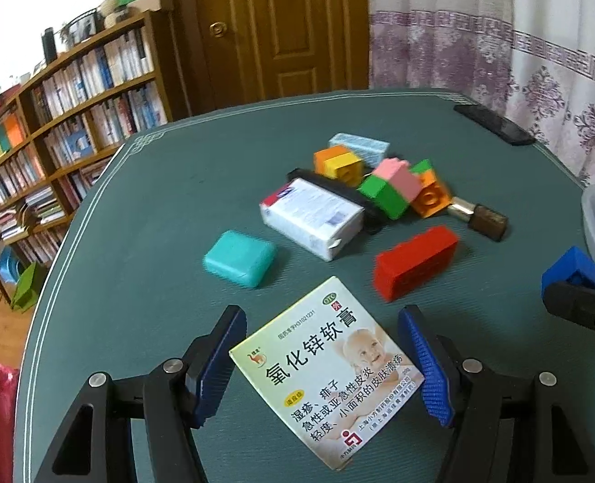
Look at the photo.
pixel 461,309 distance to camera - 173 mm
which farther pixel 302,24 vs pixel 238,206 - pixel 302,24
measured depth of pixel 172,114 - 967 mm
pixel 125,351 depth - 177 mm
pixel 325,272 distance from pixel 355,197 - 68 mm
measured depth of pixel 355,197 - 230 mm
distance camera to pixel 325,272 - 213 mm
